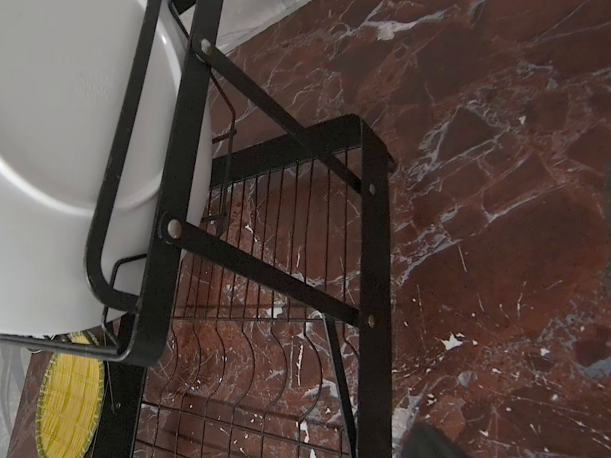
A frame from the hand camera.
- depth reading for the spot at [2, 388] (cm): 70.5
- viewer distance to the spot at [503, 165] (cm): 36.6
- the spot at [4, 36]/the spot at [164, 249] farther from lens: spot at [164, 249]
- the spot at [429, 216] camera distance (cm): 38.2
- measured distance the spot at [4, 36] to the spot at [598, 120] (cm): 36.9
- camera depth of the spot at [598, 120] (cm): 34.4
